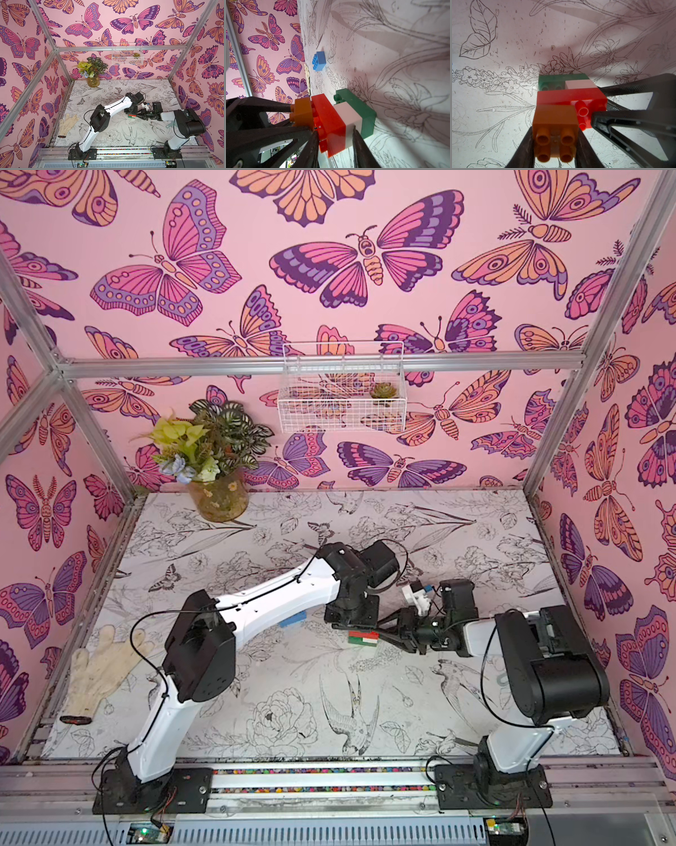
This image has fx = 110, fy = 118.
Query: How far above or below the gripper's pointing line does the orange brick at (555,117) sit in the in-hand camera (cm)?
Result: Up 2.5 cm.
